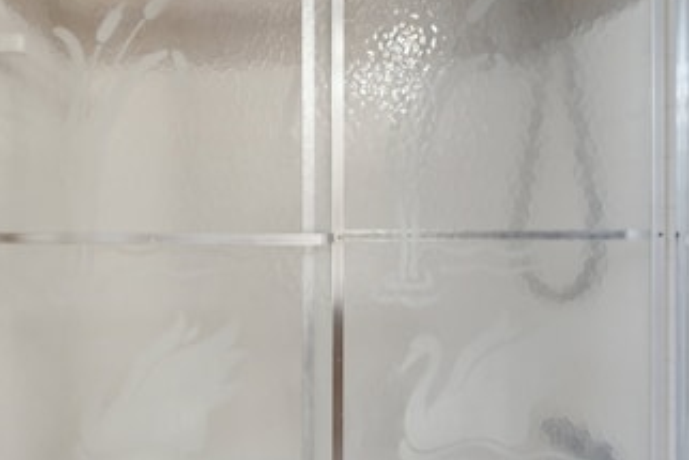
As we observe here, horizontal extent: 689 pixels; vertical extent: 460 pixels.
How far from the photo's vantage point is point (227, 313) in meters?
1.34

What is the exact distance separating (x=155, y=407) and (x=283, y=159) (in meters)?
0.55

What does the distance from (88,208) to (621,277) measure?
3.46 ft

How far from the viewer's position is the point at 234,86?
1.33 meters

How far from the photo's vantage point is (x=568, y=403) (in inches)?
56.8

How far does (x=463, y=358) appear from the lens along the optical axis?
141 centimetres

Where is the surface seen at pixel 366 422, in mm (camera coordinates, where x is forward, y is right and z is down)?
(1380, 38, 381)

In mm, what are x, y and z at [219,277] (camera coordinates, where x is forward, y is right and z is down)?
(1331, -250, 93)

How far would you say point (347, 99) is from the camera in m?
1.36

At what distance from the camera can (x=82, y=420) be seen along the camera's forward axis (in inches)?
50.5

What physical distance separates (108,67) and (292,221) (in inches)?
18.4

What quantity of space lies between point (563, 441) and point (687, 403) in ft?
0.81

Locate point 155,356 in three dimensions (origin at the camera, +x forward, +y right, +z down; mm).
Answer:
(1309, -375, 249)

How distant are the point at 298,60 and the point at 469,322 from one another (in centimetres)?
61

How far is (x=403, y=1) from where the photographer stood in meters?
1.38

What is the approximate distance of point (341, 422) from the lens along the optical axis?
1.37 meters

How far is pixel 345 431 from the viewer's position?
1.37 metres

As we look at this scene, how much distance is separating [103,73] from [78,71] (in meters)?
0.05
